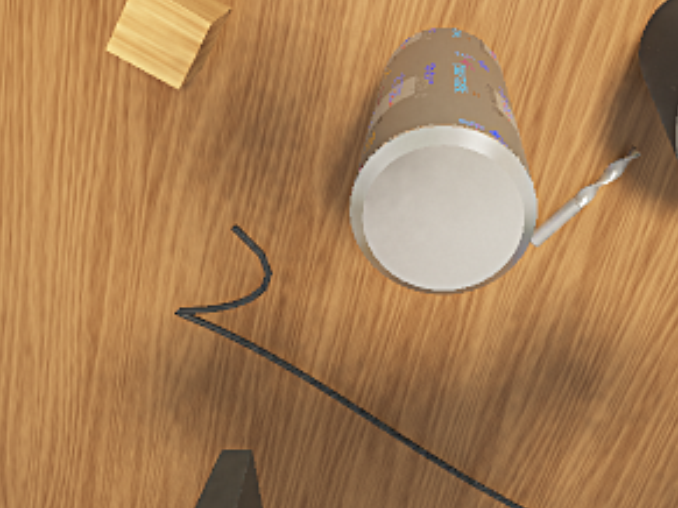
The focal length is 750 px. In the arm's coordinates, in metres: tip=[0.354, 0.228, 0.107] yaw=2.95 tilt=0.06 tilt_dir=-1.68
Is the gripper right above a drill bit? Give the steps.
Drill bit: at (581, 199)
Going straight down, the gripper lands at: (484, 264)
Error right in the image: about 0.052 m
Error up in the image: about -0.040 m (as if seen from straight overhead; perspective puts the point's pixel above the landing spot)
Image right, in the arm's axes = (cos(yaw), sin(yaw)) = (cos(2.95), sin(2.95)) = (-0.982, 0.190)
Image up, in the arm's axes = (-sin(yaw), cos(yaw)) = (-0.190, -0.982)
Move = error right * image right + error up * image up = 0.052 * (-0.982, 0.190) + (-0.040) * (-0.190, -0.982) = (-0.043, 0.049) m
New position = tip + move = (0.354, 0.228) + (-0.043, 0.049) = (0.311, 0.277) m
Distance to move = sqrt((-0.043)^2 + 0.049^2) = 0.065 m
Lined up (within 0.02 m)? 0.065 >= 0.02, so no
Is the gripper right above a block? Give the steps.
Block: at (168, 26)
Going straight down, the gripper lands at: (484, 264)
Error right in the image: about -0.117 m
Error up in the image: about 0.049 m
Image right, in the arm's axes = (cos(yaw), sin(yaw)) = (cos(2.95), sin(2.95)) = (-0.982, 0.190)
Image up, in the arm's axes = (-sin(yaw), cos(yaw)) = (-0.190, -0.982)
Move = error right * image right + error up * image up = -0.117 * (-0.982, 0.190) + 0.049 * (-0.190, -0.982) = (0.106, -0.070) m
New position = tip + move = (0.354, 0.228) + (0.106, -0.070) = (0.460, 0.158) m
Distance to move = sqrt(0.106^2 + (-0.070)^2) = 0.127 m
Lined up (within 0.02 m)? 0.127 >= 0.02, so no
